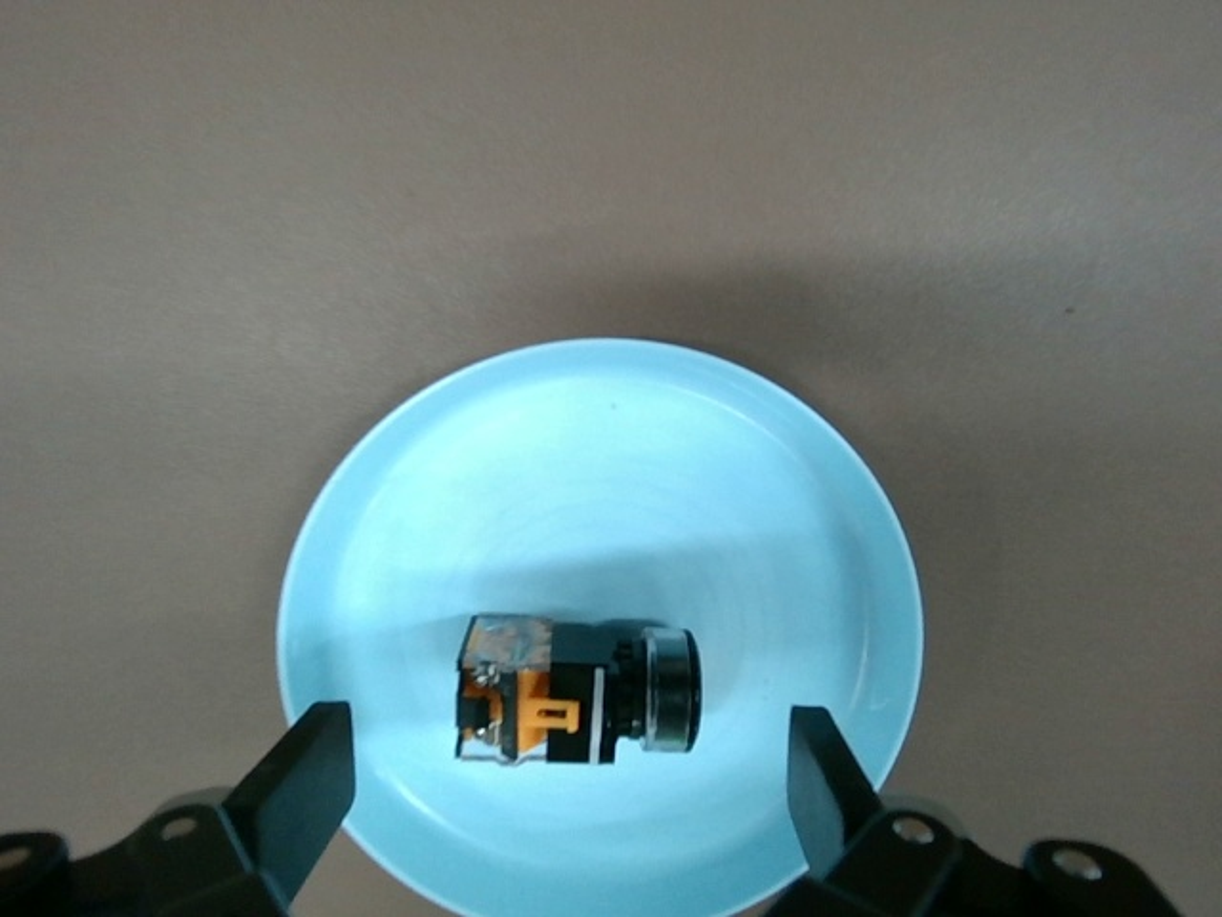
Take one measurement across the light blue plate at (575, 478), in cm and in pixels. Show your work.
Physical size ~ 18.3 cm
Opposite edges: (279, 628), (921, 628)
Size in pixels = 921 - 279 = 642 px
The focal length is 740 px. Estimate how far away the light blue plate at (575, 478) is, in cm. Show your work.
Distance = focal length * physical size / size in pixels = 740 * 18.3 / 642 = 21.1 cm
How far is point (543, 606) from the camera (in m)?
0.226
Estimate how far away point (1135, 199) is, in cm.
21.4
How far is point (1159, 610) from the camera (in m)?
0.237
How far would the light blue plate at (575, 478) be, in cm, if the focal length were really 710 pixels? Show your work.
Distance = focal length * physical size / size in pixels = 710 * 18.3 / 642 = 20.2 cm
